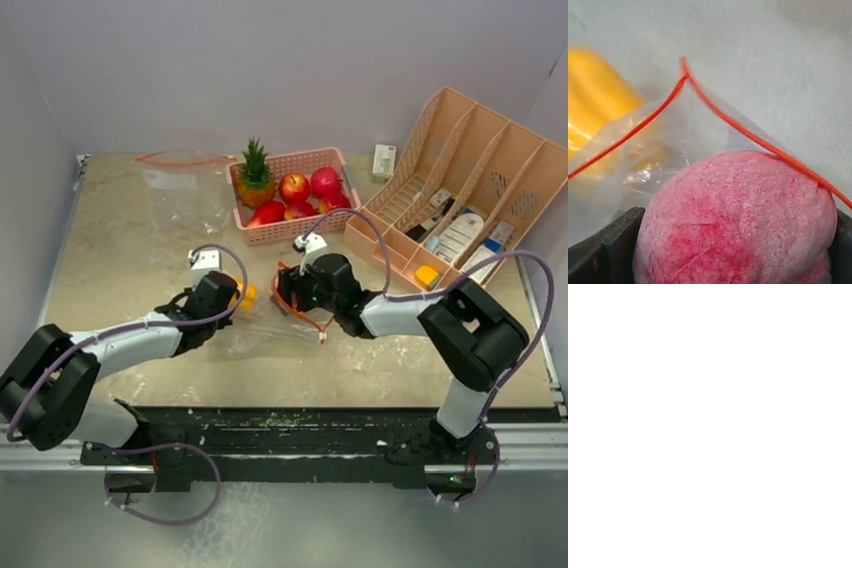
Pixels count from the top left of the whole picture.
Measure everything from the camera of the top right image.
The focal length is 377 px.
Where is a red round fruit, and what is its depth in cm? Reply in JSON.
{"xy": [731, 248], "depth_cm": 10.5}
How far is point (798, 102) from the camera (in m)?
0.224
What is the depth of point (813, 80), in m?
0.223
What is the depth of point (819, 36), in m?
0.227
